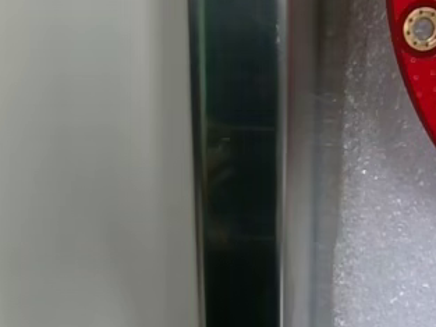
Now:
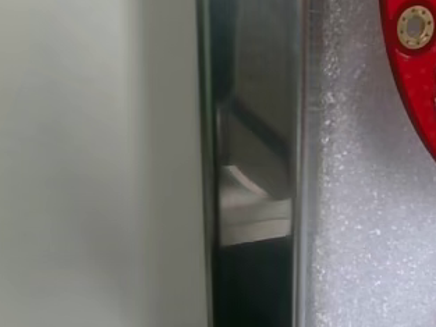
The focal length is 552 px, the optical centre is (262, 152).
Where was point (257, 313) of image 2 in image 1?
moved
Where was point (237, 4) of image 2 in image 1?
moved
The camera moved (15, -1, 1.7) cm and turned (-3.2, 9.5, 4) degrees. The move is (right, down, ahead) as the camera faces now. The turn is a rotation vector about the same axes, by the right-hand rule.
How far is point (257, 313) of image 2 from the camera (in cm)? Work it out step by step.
Same point in image 1: it moved, so can't triangulate
Depth ≈ 7.9 cm
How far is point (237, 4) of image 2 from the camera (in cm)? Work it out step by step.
Same point in image 1: it moved, so can't triangulate
Depth ≈ 6.8 cm
